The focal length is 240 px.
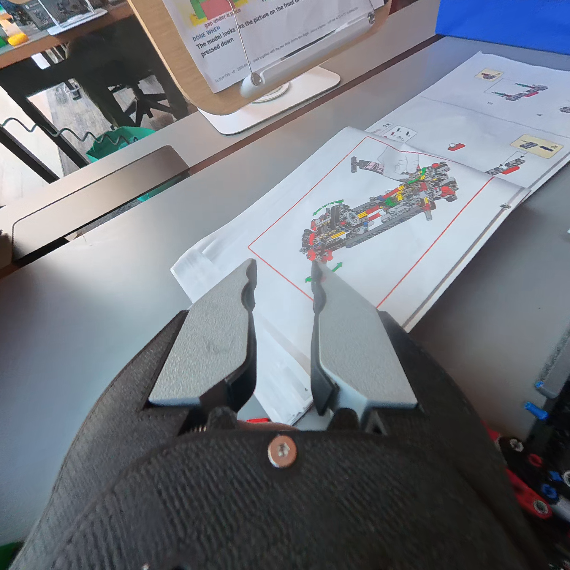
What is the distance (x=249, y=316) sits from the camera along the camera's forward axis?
0.091 m

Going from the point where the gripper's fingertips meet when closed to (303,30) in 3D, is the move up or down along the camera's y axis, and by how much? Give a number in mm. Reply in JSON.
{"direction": "up", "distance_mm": 294}

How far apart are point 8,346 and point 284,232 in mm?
296

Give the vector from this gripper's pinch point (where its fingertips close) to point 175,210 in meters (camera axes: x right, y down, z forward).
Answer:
(-0.137, -0.079, 0.148)

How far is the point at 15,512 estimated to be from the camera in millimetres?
163

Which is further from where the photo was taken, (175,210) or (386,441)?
(175,210)

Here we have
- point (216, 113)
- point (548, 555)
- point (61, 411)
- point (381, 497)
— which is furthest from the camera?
point (216, 113)

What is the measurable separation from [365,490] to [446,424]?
2.8 centimetres

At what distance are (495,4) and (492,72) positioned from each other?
119 millimetres

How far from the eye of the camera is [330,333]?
8.4cm

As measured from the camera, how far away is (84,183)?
0.374m

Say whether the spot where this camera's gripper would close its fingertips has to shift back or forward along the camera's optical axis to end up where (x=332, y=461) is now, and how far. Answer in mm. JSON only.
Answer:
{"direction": "back", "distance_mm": 104}

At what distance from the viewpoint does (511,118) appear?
10.75 inches

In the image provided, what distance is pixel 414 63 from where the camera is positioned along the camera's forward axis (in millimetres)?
384

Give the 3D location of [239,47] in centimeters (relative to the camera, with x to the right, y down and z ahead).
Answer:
(-5.1, -26.6, 26.8)

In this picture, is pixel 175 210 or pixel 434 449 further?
pixel 175 210

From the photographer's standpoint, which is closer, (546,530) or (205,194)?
(546,530)

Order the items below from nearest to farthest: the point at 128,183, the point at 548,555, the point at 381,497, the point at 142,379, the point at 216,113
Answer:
the point at 381,497 < the point at 142,379 < the point at 548,555 < the point at 216,113 < the point at 128,183

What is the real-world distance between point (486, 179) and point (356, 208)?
10.5 centimetres

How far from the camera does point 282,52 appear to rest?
286 mm

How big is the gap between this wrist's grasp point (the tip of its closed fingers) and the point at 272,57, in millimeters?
286

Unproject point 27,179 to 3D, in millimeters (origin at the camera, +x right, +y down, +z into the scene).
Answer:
(-2063, -845, 1916)

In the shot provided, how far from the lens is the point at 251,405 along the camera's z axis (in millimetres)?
172

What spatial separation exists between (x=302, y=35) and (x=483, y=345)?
0.385 metres

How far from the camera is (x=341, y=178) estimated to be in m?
0.253

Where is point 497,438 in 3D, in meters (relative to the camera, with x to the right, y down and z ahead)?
(0.113, 0.082, 0.127)

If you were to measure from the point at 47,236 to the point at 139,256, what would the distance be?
0.165 meters
